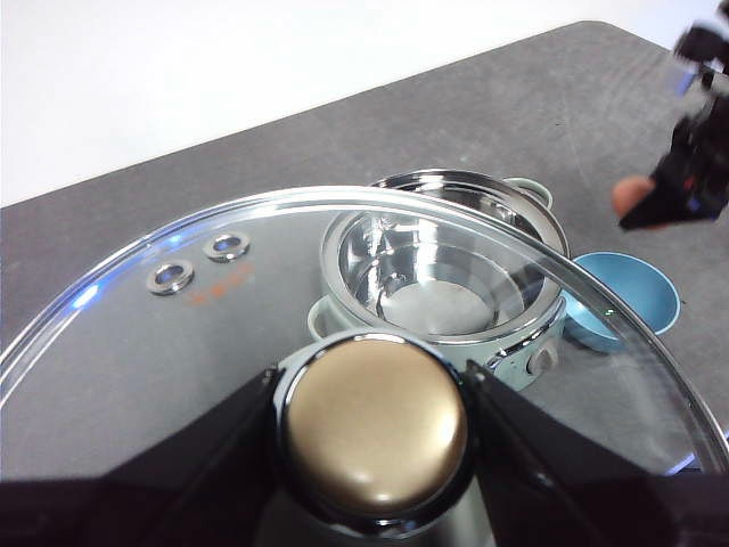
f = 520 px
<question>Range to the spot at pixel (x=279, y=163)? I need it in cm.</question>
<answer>83.8 cm, roughly.</answer>
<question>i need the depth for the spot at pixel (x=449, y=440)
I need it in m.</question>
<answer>It's about 0.102 m away.</answer>
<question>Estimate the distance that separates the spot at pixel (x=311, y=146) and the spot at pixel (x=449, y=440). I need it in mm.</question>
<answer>Close to 812 mm.</answer>
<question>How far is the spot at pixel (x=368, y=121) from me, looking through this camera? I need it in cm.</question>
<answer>About 91.0 cm from the camera.</answer>
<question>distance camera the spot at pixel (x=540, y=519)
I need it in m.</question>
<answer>Depth: 0.083 m.</answer>
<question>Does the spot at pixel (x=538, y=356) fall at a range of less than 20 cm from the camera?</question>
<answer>nope</answer>
